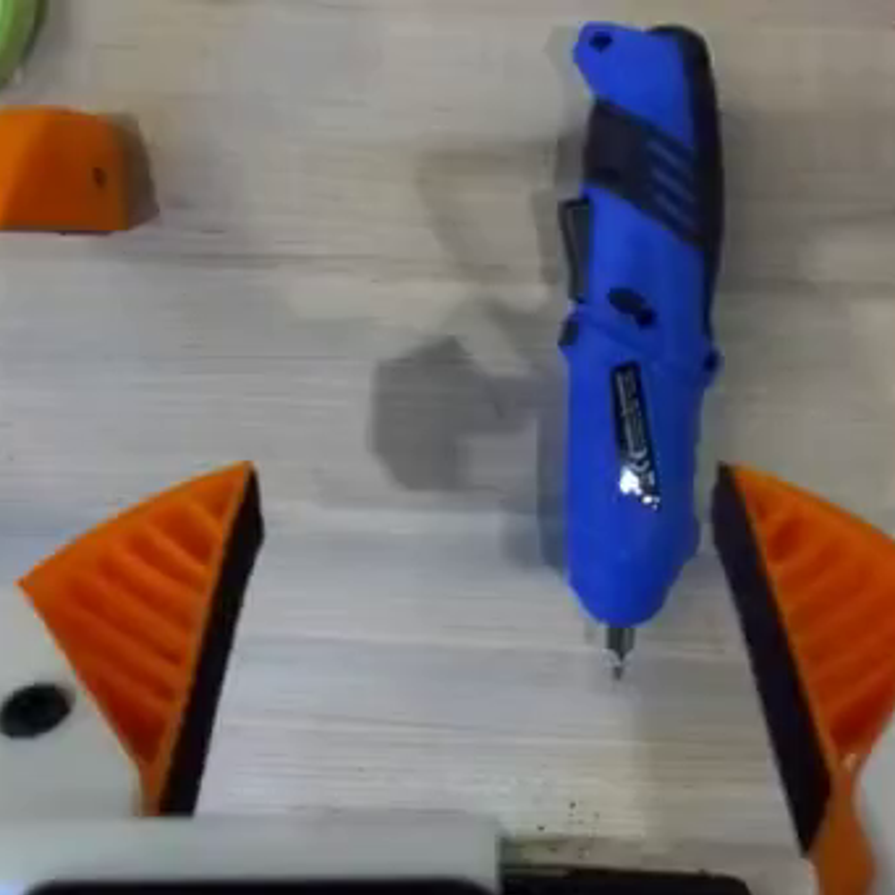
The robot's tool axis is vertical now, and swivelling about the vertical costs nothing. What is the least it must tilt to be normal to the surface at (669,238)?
7 degrees
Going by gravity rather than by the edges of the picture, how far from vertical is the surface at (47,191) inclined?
7 degrees
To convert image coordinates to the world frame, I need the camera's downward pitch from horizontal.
76 degrees
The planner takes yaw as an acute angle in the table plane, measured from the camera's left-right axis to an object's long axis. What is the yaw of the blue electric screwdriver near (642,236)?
89 degrees
